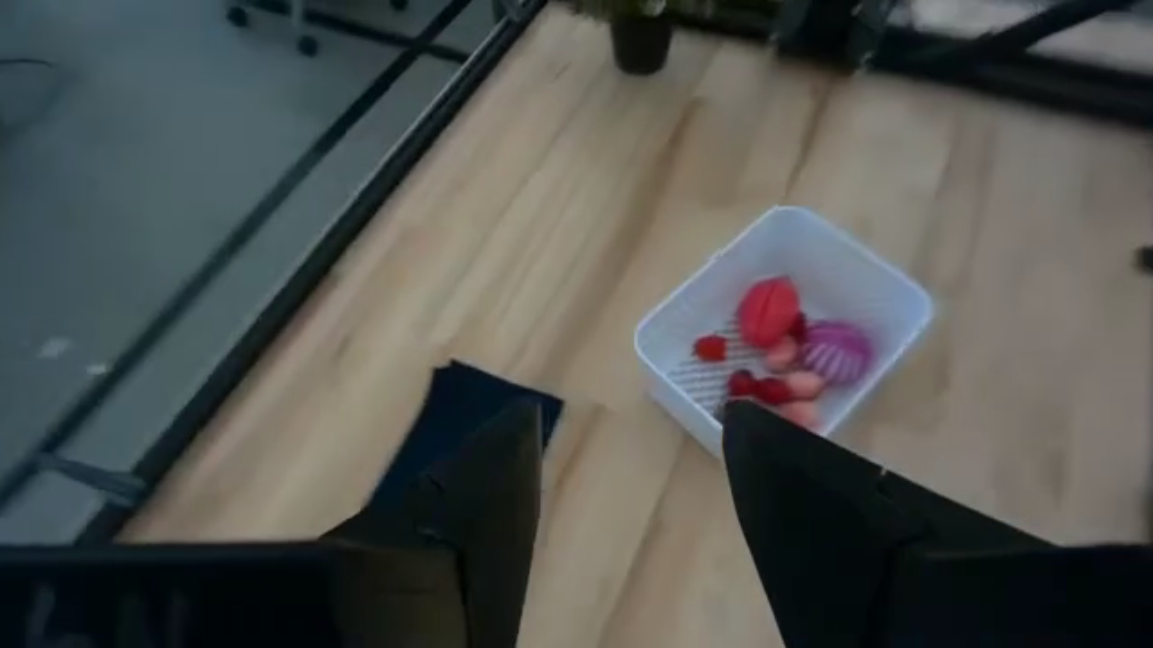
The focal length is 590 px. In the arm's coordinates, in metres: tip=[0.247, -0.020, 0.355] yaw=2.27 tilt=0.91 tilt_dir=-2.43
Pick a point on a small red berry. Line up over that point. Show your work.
Small red berry: at (710, 344)
Going straight down, the gripper lands at: (610, 625)
Gap right in the picture ≈ 0.095 m
Gap up in the picture ≈ 0.220 m
Picture right, in the arm's axes = (cos(yaw), sin(yaw)) = (cos(2.27), sin(2.27)) = (-0.644, 0.765)
Picture up, in the arm's axes = (-sin(yaw), cos(yaw)) = (-0.765, -0.644)
Move = gap right * picture right + gap up * picture up = 0.095 * (-0.644, 0.765) + 0.220 * (-0.765, -0.644) = (-0.229, -0.069) m
Target = tip + move = (0.247, -0.020) + (-0.229, -0.069) = (0.018, -0.089) m
Length of the move = sqrt((-0.229)^2 + (-0.069)^2) = 0.239 m
Lined up before moving (within 0.02 m)? 0.239 >= 0.02, so no
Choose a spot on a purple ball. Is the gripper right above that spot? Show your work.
Purple ball: at (838, 350)
Going straight down, the gripper lands at: (610, 625)
Gap right in the picture ≈ 0.189 m
Gap up in the picture ≈ 0.192 m
Picture right, in the arm's axes = (cos(yaw), sin(yaw)) = (cos(2.27), sin(2.27)) = (-0.644, 0.765)
Picture up, in the arm's axes = (-sin(yaw), cos(yaw)) = (-0.765, -0.644)
Move = gap right * picture right + gap up * picture up = 0.189 * (-0.644, 0.765) + 0.192 * (-0.765, -0.644) = (-0.269, 0.021) m
Target = tip + move = (0.247, -0.020) + (-0.269, 0.021) = (-0.022, 0.001) m
Length of the move = sqrt((-0.269)^2 + 0.021^2) = 0.270 m
Lined up (within 0.02 m)? 0.270 >= 0.02, so no
